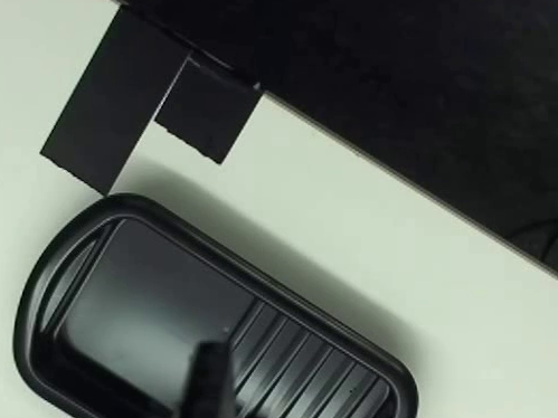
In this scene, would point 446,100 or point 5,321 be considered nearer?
point 5,321

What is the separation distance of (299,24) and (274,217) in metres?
0.830

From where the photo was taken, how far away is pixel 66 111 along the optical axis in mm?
520

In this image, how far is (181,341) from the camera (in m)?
0.540

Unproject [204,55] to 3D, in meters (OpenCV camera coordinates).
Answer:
(-0.046, -0.093, 0.509)

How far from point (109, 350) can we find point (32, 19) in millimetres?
216

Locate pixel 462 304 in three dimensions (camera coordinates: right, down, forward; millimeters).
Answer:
(116, 61, 514)

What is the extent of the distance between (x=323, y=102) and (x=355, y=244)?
0.819m

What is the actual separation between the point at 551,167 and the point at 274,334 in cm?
88.3

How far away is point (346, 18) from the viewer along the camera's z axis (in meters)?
1.284

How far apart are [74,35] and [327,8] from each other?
824mm

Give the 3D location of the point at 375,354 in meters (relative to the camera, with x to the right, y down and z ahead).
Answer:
(0.059, 0.090, 0.501)

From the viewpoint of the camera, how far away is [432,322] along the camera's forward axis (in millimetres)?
519

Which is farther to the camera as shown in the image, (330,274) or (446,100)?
(446,100)

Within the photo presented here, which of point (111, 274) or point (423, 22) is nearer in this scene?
point (111, 274)

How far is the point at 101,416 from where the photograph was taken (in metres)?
0.526

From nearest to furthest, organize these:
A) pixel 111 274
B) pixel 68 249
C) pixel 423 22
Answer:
pixel 68 249 < pixel 111 274 < pixel 423 22

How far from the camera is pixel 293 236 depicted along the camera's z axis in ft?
1.700

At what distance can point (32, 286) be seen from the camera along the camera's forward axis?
51.1 cm

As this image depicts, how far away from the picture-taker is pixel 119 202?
499mm

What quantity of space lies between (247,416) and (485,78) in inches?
34.52

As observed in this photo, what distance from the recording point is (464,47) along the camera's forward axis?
1.270 meters

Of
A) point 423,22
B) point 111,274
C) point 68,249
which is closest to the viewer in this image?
point 68,249
